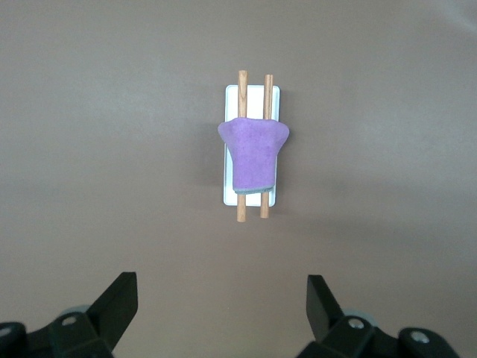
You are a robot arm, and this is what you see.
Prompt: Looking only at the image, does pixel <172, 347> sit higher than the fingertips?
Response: No

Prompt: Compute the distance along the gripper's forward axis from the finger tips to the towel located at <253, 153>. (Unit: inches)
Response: Roughly 12.1 in

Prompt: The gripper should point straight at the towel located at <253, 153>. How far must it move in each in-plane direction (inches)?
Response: Right: 1.2 in, then up: 3.2 in

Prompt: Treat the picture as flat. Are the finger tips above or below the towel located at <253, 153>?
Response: Below

